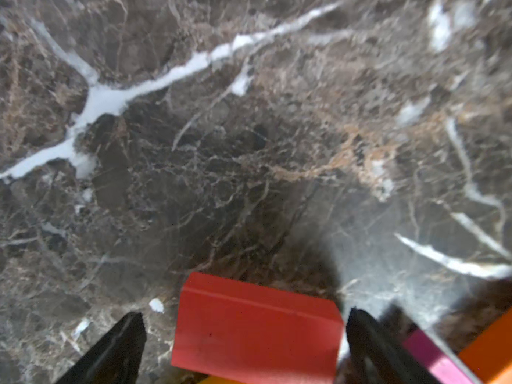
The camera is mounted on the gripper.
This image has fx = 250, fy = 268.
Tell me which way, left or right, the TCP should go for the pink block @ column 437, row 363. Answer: right
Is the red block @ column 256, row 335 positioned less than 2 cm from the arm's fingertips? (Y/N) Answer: Y
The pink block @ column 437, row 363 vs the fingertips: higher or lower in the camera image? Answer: lower
